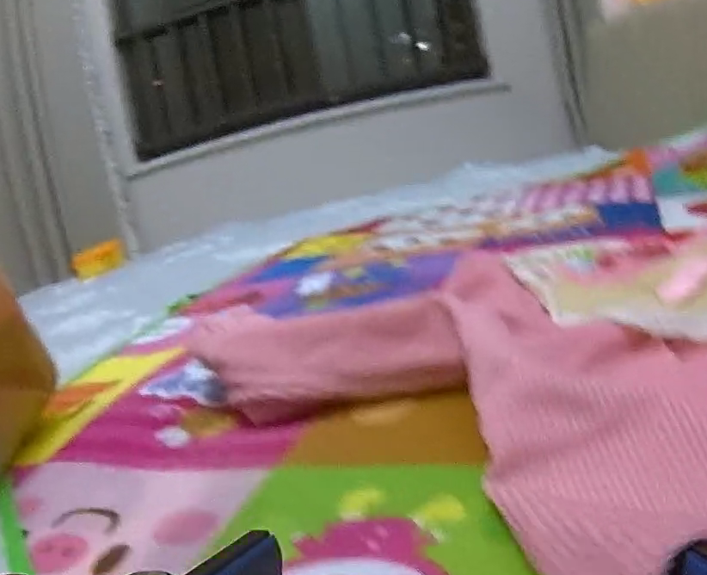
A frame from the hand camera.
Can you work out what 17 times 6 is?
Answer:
It's 102.
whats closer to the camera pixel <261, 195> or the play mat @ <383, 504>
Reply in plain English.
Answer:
The play mat @ <383, 504> sits closer.
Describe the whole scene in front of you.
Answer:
A pink ribbed long-sleeved top with a pale collar lies on a colourful mat printed with cartoon pictures. Behind the mat is a pale, shiny surface with a small orange-yellow object on it. At the back there is a light wall with a dark window and curtains at the sides.
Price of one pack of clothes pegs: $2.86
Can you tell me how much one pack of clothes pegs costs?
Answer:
One pack of clothes pegs costs $2.86.
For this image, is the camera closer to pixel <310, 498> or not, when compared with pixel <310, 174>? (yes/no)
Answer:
Yes.
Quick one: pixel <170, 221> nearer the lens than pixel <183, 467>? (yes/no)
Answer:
No.
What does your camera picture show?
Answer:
It shows a pink top spread out on a bright cartoon-patterned mat in a room with a dark window.
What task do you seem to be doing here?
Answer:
I seem to be handling or folding a pink long-sleeved top laid out on a mat.
